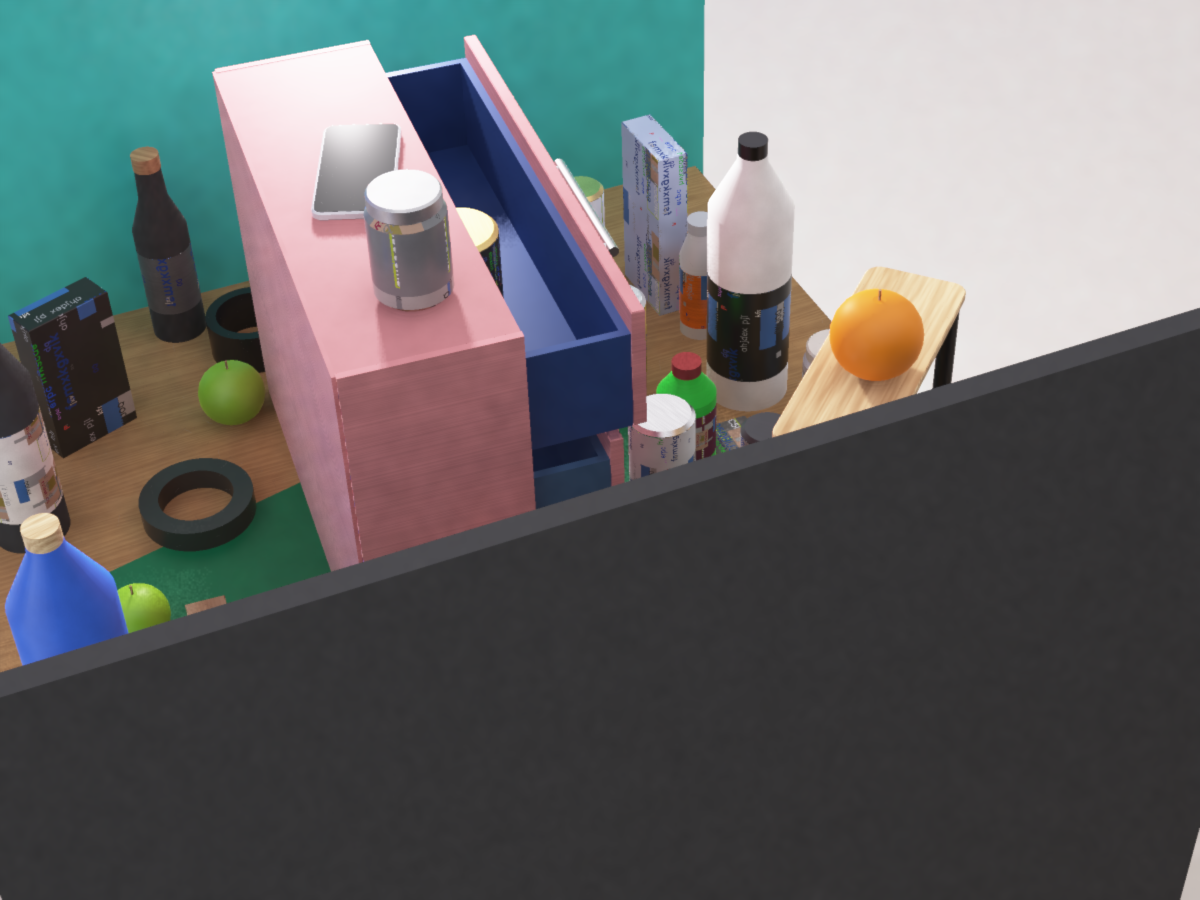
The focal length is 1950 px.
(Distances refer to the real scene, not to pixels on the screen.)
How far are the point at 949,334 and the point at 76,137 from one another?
0.971 m

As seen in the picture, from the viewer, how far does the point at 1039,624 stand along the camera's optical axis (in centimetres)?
149.1

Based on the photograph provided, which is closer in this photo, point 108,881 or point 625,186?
point 108,881

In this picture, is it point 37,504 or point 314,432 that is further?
point 37,504

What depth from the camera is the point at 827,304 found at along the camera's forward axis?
3.499m

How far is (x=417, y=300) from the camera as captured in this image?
1.561 metres

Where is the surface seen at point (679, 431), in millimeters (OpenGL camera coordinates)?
(77, 18, -1880)

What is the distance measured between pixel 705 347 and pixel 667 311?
0.076 m

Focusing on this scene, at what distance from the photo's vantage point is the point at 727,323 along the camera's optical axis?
2023 millimetres

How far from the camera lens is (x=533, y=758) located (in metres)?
1.346

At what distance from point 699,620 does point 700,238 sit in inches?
33.75

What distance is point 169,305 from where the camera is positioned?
2.177 metres

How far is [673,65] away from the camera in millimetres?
2358

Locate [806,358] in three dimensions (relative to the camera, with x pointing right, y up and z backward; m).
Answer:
(0.215, 0.095, -2.027)

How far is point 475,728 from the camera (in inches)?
51.28

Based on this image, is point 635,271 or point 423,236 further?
point 635,271

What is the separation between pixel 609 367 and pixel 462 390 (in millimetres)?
131

